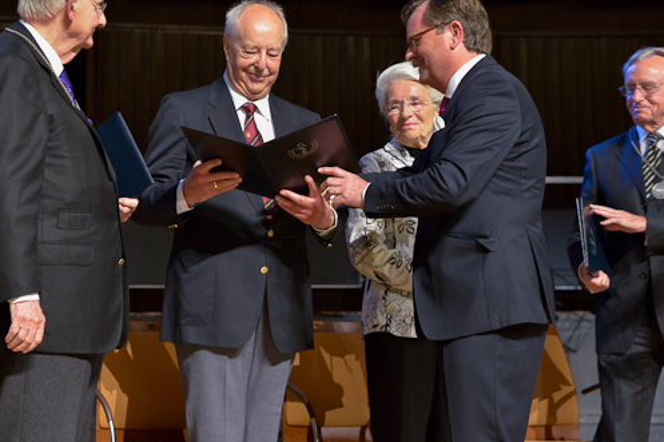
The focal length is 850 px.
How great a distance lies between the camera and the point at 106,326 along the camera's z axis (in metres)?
2.00

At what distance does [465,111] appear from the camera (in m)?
2.21

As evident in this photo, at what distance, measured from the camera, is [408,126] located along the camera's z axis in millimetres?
2884

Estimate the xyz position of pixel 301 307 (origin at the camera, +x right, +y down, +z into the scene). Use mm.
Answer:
(-90, 252, 2478)

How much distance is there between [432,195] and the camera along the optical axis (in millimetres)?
2145

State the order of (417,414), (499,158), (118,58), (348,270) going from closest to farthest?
(499,158)
(417,414)
(348,270)
(118,58)

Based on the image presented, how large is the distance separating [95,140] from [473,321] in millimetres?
1028

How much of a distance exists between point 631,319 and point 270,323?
1.48m

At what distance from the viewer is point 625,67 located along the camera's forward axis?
11.3 ft

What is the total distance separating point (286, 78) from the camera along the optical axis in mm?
7554

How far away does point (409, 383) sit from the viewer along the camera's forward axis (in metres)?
2.68

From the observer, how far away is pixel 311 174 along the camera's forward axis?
7.44 feet

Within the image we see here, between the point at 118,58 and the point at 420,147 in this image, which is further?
the point at 118,58

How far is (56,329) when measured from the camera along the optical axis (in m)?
1.89

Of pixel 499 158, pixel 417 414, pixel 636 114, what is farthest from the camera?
pixel 636 114

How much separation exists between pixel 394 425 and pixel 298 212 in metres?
0.81

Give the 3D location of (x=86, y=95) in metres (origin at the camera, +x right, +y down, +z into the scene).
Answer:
(-2.12, -1.08, 7.22)

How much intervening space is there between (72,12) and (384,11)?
5.92 metres

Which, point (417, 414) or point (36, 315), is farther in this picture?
point (417, 414)

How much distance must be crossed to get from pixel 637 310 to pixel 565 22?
17.1 feet

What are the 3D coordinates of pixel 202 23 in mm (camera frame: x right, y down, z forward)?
(-1147, -1751, 7455)

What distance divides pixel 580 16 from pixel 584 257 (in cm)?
539

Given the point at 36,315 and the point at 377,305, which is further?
the point at 377,305
